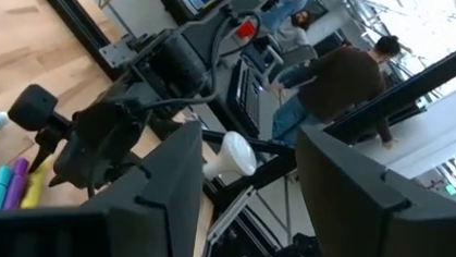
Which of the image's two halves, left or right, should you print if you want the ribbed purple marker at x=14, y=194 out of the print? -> Right
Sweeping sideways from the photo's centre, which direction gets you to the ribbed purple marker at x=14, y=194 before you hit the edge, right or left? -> Left
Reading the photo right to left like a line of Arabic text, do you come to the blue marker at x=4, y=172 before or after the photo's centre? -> After
